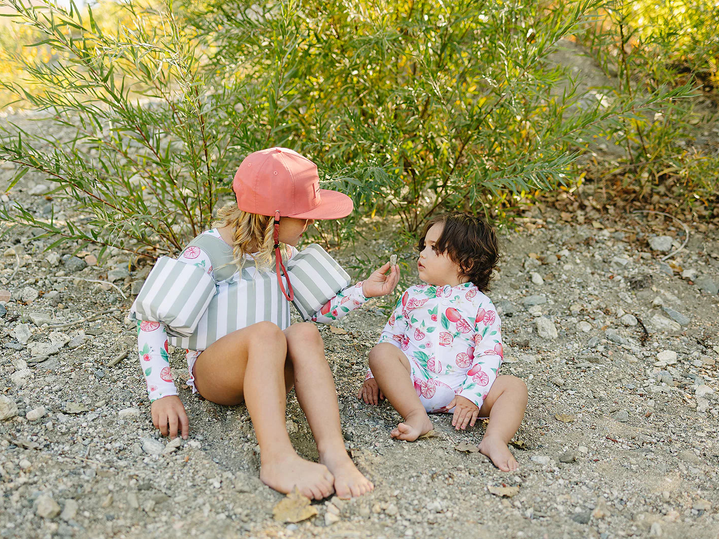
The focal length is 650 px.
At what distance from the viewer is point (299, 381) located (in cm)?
188

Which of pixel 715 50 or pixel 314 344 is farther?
pixel 715 50

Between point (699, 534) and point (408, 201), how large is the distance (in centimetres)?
183

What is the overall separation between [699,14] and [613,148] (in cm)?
89

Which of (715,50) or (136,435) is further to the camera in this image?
(715,50)

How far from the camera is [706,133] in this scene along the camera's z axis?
404cm

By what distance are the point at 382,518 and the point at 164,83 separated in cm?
164

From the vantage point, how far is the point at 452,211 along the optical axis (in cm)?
258

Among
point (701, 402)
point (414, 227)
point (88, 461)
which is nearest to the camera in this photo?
point (88, 461)

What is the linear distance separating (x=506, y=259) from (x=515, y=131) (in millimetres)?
662

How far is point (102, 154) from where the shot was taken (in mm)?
3442

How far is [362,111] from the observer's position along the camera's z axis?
2997 millimetres

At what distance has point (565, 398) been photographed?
2.37 meters

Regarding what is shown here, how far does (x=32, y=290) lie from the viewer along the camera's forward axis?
8.72 ft

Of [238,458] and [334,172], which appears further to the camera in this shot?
[334,172]

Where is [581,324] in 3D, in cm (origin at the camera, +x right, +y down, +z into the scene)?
(98, 24, 289)

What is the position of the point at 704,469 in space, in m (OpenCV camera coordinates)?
(1.04, 0.60, 1.98)

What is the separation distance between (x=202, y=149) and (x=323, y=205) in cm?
84

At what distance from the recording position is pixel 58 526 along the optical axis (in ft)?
4.78

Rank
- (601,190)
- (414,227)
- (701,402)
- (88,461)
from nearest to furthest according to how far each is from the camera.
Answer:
(88,461) < (701,402) < (414,227) < (601,190)

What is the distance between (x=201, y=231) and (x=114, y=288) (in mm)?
447

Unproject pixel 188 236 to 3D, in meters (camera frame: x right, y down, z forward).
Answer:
(-0.79, -0.15, 2.98)

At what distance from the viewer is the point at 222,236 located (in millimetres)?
2043
